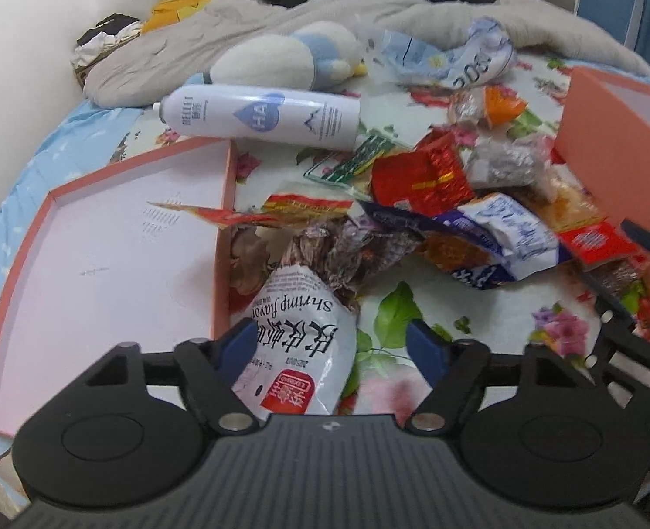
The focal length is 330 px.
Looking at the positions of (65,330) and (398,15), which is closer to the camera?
(65,330)

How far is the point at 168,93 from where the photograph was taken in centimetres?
48.1

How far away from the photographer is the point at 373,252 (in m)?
0.209

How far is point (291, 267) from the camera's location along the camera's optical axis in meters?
0.203

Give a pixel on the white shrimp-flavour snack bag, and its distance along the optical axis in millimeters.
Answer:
(297, 346), 183 millimeters

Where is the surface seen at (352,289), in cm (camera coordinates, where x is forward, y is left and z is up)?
(22.9, -1.9, -1.8)

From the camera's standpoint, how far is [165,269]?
0.891 feet

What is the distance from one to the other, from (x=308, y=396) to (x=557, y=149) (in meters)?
0.390

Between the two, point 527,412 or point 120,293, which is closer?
point 527,412

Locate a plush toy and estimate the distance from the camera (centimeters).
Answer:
(286, 58), 32.4 centimeters

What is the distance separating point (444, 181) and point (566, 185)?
0.485 ft

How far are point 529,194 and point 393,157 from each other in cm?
14.1

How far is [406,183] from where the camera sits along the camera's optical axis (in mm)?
245

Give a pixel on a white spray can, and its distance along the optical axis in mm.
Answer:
[264, 117], 292 mm

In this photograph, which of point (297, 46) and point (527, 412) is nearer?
point (527, 412)

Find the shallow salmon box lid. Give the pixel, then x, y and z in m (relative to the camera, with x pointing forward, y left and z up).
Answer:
(144, 280), at (0.267, 0.165, -0.016)

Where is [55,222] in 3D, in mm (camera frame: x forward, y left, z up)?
(344, 386, 53)

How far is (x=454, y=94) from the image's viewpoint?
0.376 metres

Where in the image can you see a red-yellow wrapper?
(290, 206)

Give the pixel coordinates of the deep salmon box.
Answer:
(617, 149)

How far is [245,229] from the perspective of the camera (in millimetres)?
292

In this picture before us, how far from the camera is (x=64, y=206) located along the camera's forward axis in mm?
362

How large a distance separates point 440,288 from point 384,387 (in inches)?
3.35
